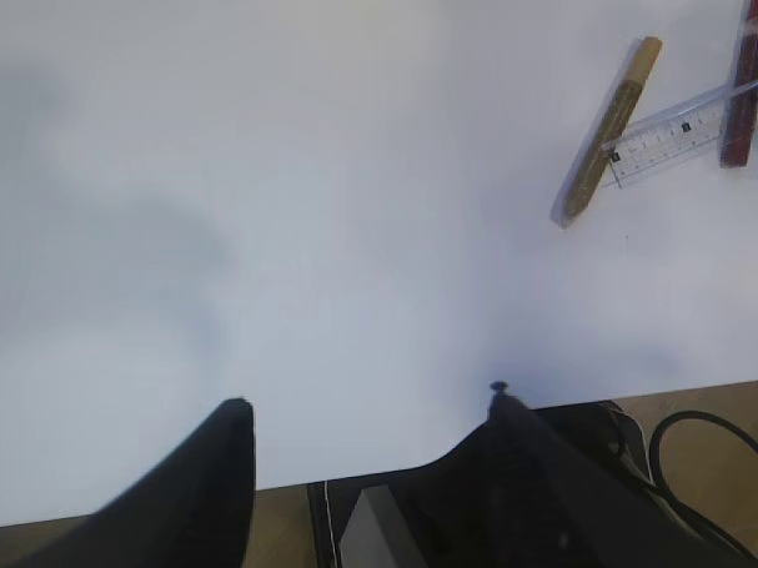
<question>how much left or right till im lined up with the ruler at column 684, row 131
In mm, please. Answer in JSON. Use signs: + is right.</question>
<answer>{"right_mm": 202}</answer>
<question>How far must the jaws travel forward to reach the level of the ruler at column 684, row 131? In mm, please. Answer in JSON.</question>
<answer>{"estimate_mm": 299}</answer>
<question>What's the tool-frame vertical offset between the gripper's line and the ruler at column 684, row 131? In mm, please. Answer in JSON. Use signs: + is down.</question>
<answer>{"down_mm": -19}</answer>
